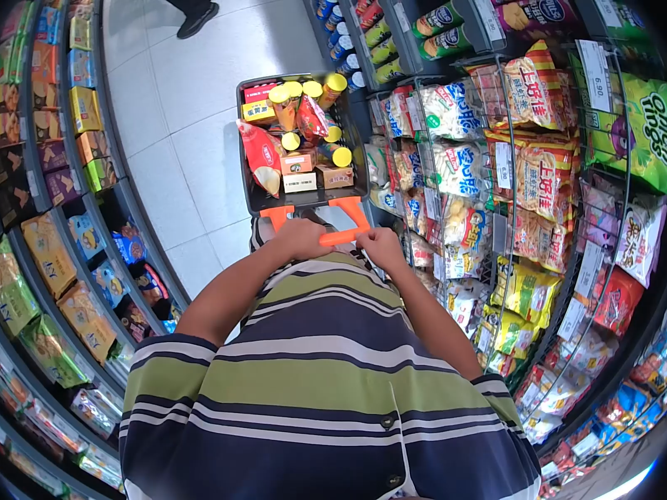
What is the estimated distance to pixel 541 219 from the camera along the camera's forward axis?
1.522 feet

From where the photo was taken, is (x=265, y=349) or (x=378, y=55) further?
(x=378, y=55)

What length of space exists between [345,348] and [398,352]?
0.208 ft

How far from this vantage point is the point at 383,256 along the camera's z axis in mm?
523

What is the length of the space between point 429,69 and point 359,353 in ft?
2.44

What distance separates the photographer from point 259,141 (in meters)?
0.75

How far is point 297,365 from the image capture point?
236 millimetres

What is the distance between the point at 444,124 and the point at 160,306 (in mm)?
1639

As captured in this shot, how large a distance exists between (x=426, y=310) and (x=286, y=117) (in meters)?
0.76

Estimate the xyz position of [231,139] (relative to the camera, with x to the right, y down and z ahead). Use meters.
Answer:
(-0.531, -0.584, 1.183)

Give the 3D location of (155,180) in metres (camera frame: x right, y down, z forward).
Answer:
(-0.987, -0.392, 1.138)

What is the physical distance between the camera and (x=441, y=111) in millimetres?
586

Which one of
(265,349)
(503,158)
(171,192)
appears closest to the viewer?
(265,349)

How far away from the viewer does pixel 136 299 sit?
3.119 feet

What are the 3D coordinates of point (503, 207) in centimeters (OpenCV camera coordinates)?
(45.8, -11.3, 57.5)

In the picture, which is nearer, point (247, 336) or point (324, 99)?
point (247, 336)

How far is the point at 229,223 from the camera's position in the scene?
1387mm

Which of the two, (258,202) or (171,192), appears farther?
(171,192)

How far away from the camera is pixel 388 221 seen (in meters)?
1.44

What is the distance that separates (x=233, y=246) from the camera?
4.710 ft

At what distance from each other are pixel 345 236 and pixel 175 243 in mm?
1184

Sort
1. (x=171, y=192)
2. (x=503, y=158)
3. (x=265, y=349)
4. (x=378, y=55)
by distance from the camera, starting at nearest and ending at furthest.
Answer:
(x=265, y=349) < (x=503, y=158) < (x=378, y=55) < (x=171, y=192)

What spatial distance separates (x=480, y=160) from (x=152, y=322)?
1523 mm
